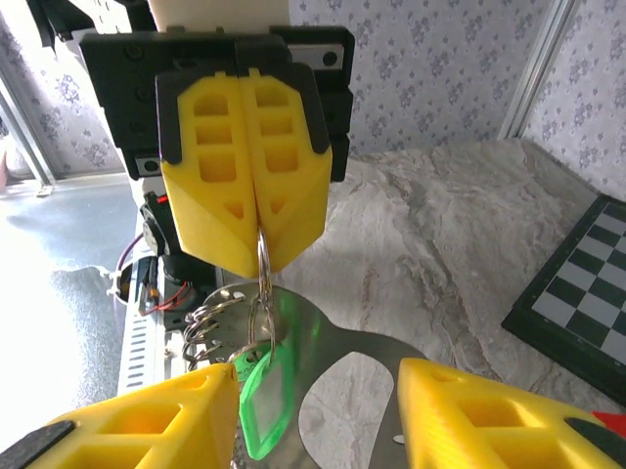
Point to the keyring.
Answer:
(262, 262)

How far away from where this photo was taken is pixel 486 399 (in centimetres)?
7.2

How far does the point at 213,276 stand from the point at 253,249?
0.453 m

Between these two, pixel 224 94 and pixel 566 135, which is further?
pixel 566 135

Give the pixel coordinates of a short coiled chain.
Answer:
(202, 324)

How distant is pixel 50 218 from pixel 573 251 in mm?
825

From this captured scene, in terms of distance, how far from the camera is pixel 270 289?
4.36 inches

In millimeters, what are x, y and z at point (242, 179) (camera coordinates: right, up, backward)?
(-21, 16, -109)

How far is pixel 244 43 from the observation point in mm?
134

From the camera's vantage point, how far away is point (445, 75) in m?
0.802

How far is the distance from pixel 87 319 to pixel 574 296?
63.4 centimetres

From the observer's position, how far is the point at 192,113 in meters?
0.116

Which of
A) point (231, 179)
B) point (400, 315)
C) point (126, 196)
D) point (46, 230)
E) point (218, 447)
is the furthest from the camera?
point (126, 196)

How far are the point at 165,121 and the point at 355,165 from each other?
27.03 inches

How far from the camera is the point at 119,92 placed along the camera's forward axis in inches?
5.48

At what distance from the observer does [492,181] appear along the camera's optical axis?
29.57 inches

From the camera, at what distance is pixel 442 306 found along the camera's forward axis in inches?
20.61

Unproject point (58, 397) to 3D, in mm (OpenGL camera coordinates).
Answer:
(-285, -181, -421)

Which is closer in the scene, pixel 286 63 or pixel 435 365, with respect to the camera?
pixel 435 365

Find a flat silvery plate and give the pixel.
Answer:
[392,341]
